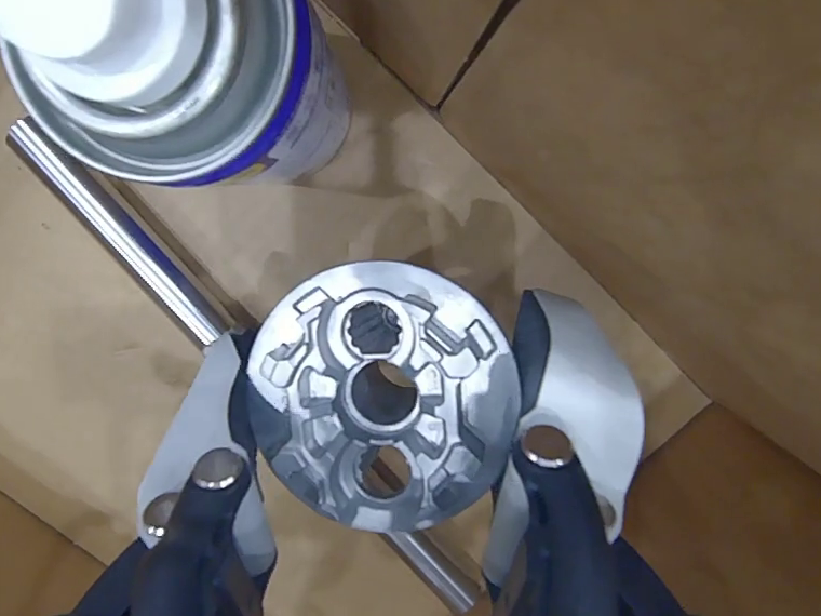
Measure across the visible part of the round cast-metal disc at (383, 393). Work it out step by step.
Physical size ≈ 5.4 cm
Opposite edges: (337, 521), (428, 271)
Size in pixels = √((428 - 337)² + (521 - 271)²) = 266 px
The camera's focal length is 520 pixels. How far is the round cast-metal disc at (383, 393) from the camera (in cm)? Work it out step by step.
Distance = focal length · physical size / size in pixels = 520 · 5.4 / 266 = 10.6 cm
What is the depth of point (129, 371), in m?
0.19
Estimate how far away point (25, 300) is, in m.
0.18
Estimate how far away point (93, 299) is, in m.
0.18
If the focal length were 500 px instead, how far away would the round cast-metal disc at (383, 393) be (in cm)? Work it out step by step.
Distance = focal length · physical size / size in pixels = 500 · 5.4 / 266 = 10.2 cm
